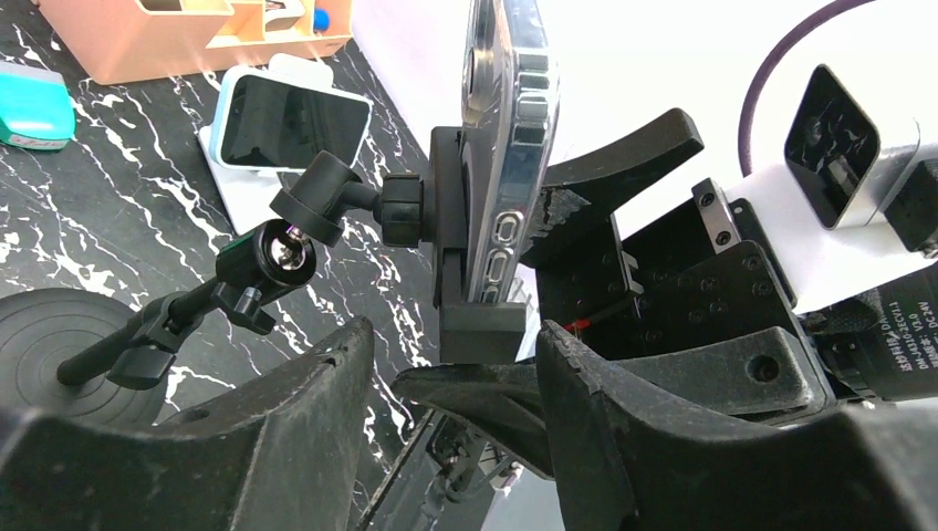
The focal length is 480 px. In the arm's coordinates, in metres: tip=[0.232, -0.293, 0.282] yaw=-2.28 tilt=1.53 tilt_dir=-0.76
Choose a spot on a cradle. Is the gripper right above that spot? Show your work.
Cradle: pixel (477, 332)
Spot straight below the gripper: (101, 464)
Gap right in the image ≈ -0.007 m, ignoring height (the point only appears right of the landing spot because of the viewpoint)
Gap up in the image ≈ -0.010 m, ignoring height (the point only appears above the landing spot because of the viewpoint)
Image right, in the arm's axes = (cos(yaw), sin(yaw)) = (cos(-2.28), sin(-2.28)) = (-0.651, -0.759)
Image up, in the arm's axes = (-sin(yaw), cos(yaw)) = (0.759, -0.651)
Move = gap right · image right + gap up · image up = -0.007 · (-0.651, -0.759) + (-0.010) · (0.759, -0.651) = (-0.003, 0.012) m
Target = tip + move = (0.232, -0.293) + (-0.003, 0.012) = (0.229, -0.281) m
Length of the move = √((-0.003)² + 0.012²) = 0.012 m
Lined up (within 0.02 m)? 0.012 < 0.02, so yes
